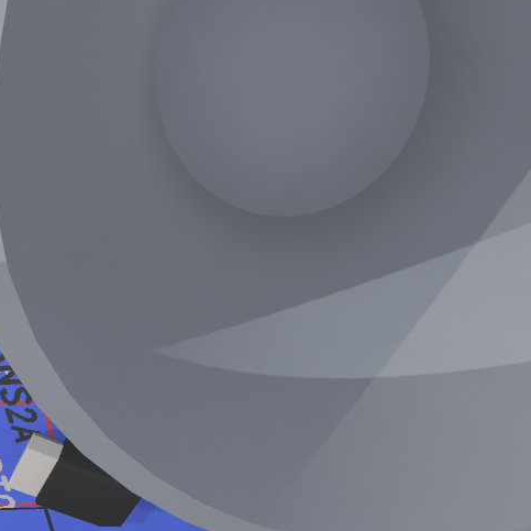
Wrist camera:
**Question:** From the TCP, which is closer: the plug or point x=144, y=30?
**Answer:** the plug

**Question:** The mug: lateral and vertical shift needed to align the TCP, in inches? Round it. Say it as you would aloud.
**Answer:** left one inch, up two inches

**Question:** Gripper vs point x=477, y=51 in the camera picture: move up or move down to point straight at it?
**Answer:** up

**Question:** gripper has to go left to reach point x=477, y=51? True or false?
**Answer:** false

